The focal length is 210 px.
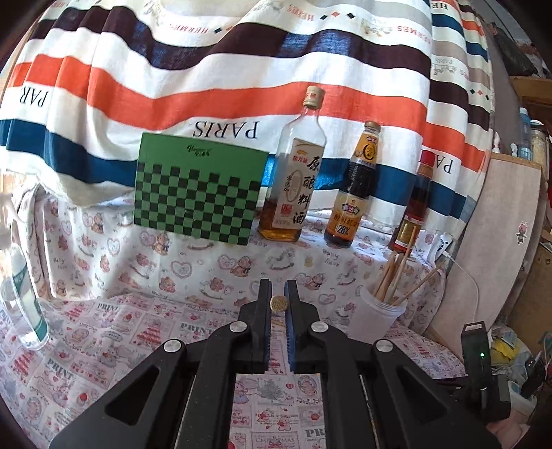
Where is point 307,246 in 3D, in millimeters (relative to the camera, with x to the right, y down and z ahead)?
(54, 26, 349)

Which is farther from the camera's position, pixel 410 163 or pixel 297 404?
pixel 410 163

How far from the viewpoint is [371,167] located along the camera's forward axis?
34.1 centimetres

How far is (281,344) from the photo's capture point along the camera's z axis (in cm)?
31.0

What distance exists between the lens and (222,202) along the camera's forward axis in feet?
0.878

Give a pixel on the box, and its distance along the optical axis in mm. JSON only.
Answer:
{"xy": [198, 193], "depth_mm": 258}

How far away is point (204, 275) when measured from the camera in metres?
0.317

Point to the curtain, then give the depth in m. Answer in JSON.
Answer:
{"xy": [220, 68], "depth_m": 0.252}

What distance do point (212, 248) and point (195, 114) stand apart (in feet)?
0.768

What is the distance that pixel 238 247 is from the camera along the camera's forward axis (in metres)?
0.315

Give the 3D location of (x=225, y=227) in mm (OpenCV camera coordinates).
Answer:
(-67, -5, 281)

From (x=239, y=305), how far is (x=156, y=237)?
0.179 meters

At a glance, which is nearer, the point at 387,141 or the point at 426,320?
the point at 387,141

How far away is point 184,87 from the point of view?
0.839ft

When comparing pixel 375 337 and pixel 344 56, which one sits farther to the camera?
pixel 375 337

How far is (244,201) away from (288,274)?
14.9 centimetres

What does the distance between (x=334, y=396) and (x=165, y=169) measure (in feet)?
0.917

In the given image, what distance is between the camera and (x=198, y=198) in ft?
0.855

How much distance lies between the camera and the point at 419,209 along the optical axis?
0.398m
